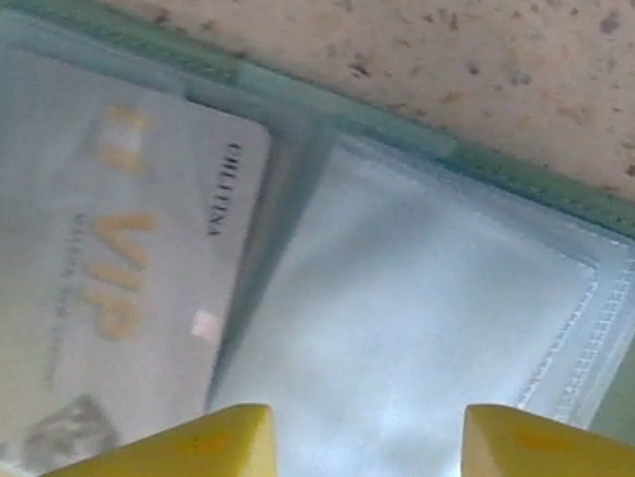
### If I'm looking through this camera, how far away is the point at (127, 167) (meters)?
0.142 meters

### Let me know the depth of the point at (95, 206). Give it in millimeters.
145 millimeters

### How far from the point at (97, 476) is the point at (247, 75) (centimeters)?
8.4 centimeters

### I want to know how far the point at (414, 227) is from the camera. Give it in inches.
5.2 inches

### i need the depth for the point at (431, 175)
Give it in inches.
5.0 inches

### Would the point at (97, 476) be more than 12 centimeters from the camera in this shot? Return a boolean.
false

